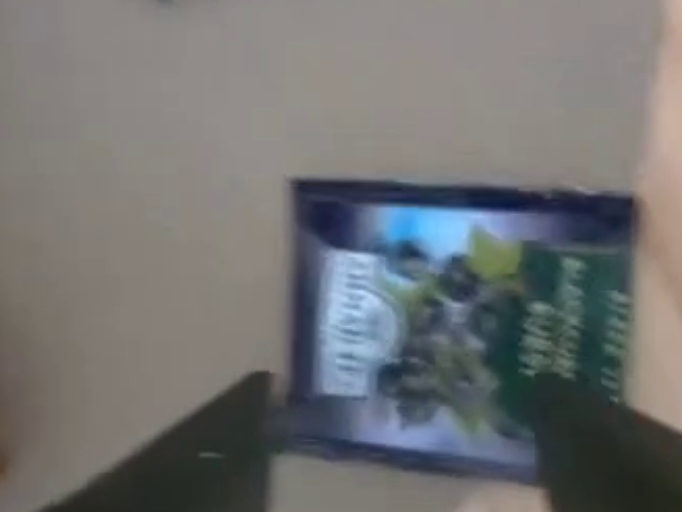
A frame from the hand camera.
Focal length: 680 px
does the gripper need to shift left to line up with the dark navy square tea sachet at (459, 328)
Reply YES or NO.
NO
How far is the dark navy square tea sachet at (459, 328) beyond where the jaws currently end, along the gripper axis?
1.8 inches
